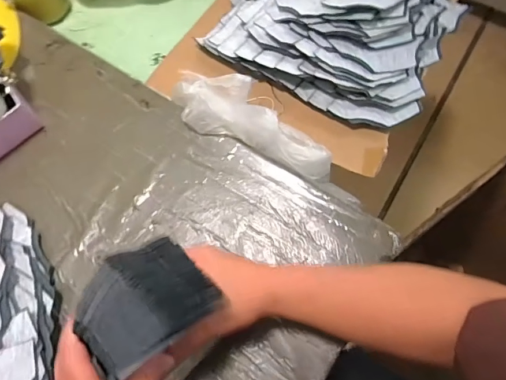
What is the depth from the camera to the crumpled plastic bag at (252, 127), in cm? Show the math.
Edges: (175, 86), (330, 154)
Actual size across the line of sight ≈ 22.1 cm
Size in the image = √((330 - 175)² + (154 - 86)²) = 169 px
Focal length ≈ 400 px
Distance from the camera = focal length · actual size / size in the image = 400 · 22.1 / 169 = 52.3 cm
